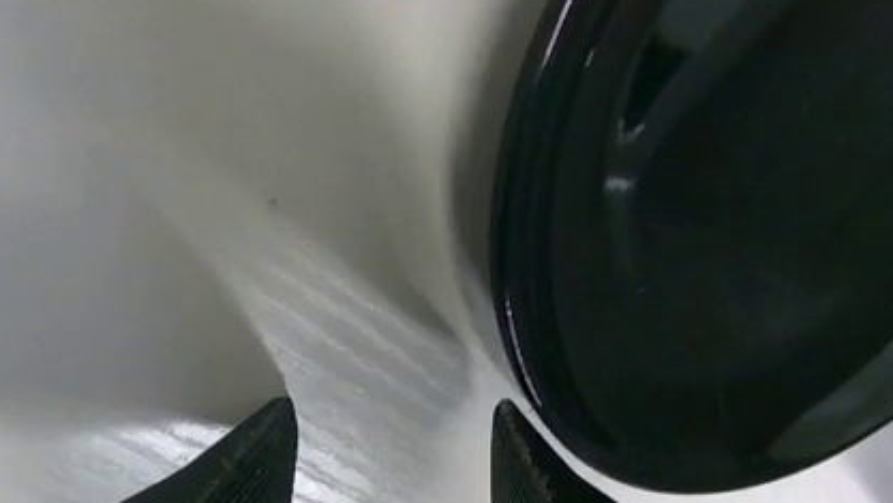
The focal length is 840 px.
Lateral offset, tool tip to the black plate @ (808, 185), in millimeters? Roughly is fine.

Should be 76 mm to the right.

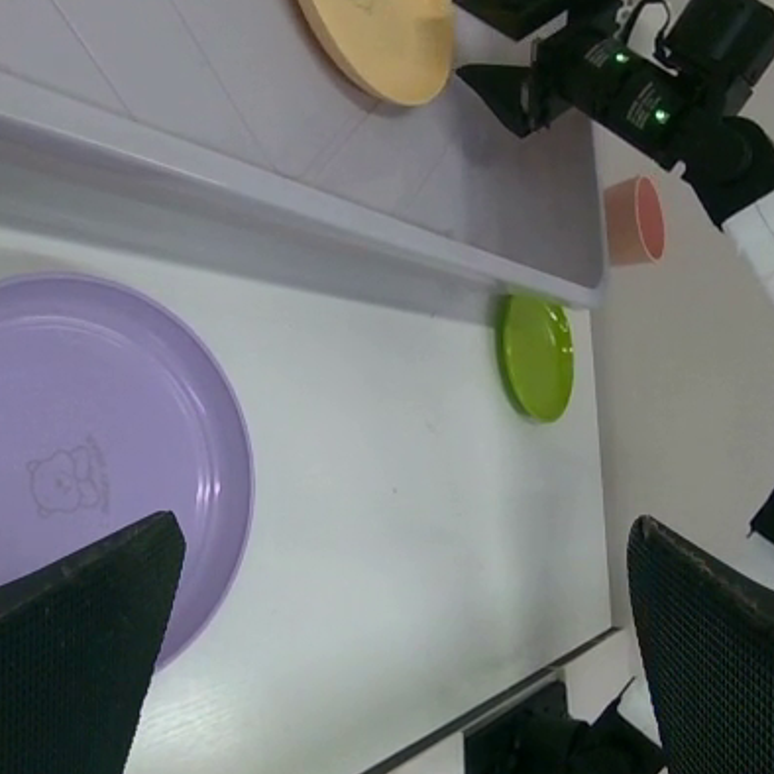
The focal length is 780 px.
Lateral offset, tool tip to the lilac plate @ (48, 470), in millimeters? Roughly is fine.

Should be 177 mm to the left.

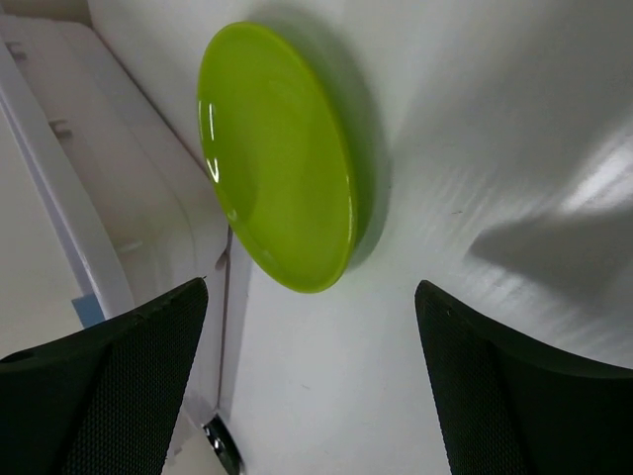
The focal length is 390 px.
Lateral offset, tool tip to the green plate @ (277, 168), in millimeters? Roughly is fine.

Should be 23 mm to the left.

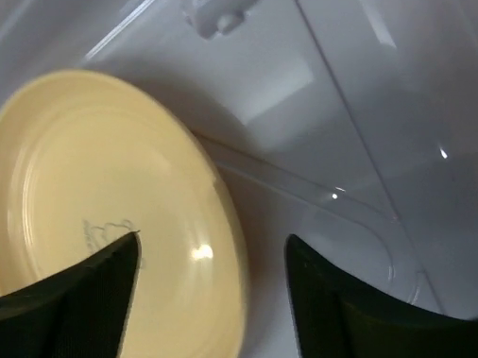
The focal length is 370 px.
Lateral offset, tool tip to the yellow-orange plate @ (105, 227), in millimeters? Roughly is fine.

Should be 65 mm to the left.

